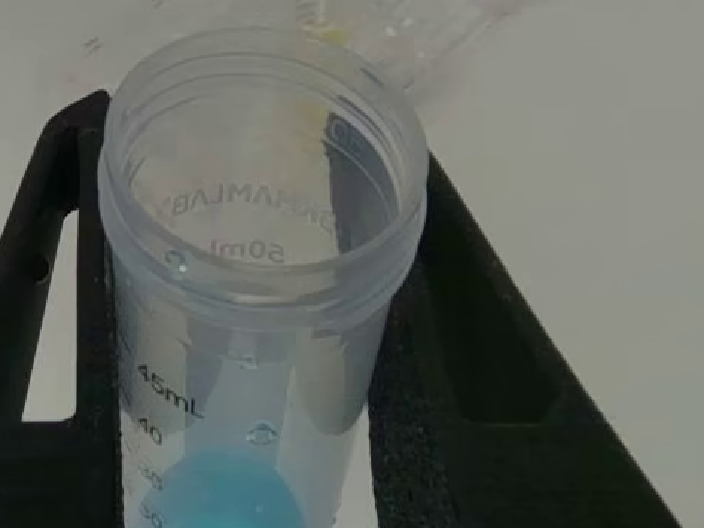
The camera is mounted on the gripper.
distance from camera to the spot at pixel (613,128)? Report lengths in inches. A rough figure will do. Tell me briefly. Answer: The depth is 18 inches.
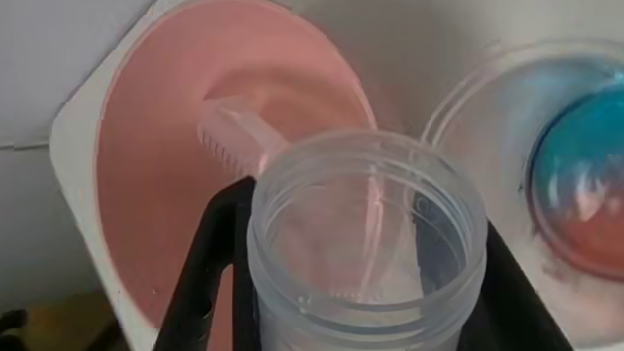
distance from camera to the pink bowl at (163,168)? Report lengths in inches. A rough figure will do. Tell me briefly. Answer: The depth is 13 inches.
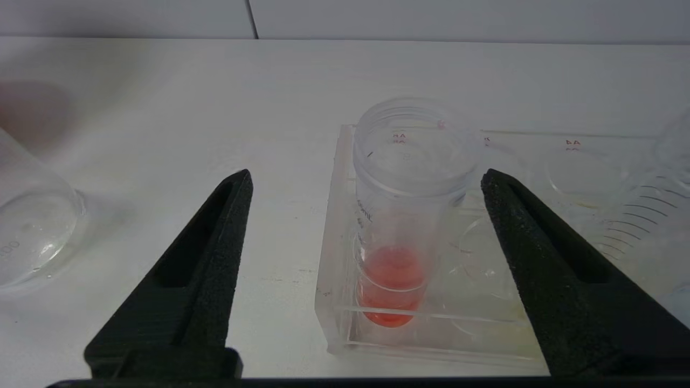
distance from camera to the rack at (334,302)? Report lengths in inches. A rough figure will do. Tell me briefly. Answer: The depth is 7 inches.
